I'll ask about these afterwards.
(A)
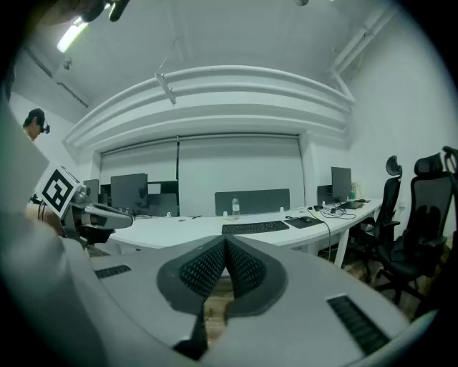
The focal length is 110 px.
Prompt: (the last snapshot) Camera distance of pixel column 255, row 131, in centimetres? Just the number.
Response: 136.3

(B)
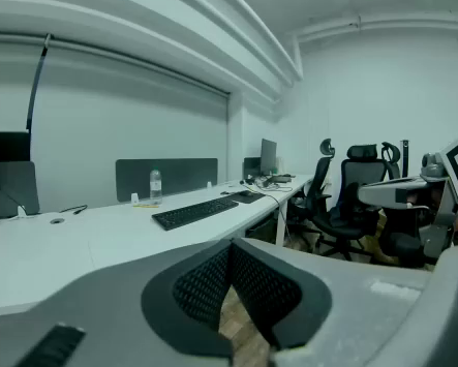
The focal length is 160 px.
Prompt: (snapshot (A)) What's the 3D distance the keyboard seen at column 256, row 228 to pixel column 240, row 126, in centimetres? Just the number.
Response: 115.3

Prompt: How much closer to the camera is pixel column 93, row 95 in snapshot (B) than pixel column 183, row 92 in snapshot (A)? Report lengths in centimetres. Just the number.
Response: 14.8

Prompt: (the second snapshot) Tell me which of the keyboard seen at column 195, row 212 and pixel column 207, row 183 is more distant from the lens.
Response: pixel column 207, row 183

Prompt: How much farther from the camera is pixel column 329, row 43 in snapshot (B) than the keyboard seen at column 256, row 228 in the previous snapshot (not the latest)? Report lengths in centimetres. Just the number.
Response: 92.6

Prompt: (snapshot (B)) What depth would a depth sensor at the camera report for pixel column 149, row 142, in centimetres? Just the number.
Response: 110.8

